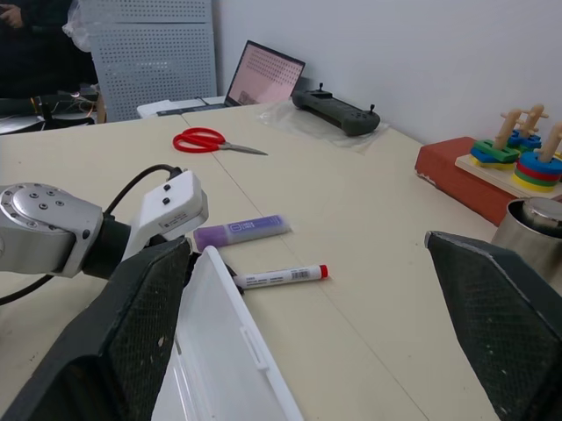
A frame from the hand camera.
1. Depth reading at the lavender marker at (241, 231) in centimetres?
41.6 centimetres
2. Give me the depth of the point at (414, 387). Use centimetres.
28.4 centimetres
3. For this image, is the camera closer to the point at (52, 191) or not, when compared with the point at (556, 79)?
Yes
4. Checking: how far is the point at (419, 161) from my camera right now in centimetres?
57.1 centimetres
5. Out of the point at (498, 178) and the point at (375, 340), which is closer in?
The point at (375, 340)
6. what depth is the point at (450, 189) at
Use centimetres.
53.0 centimetres
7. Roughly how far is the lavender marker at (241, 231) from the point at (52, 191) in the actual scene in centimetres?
20.3 centimetres
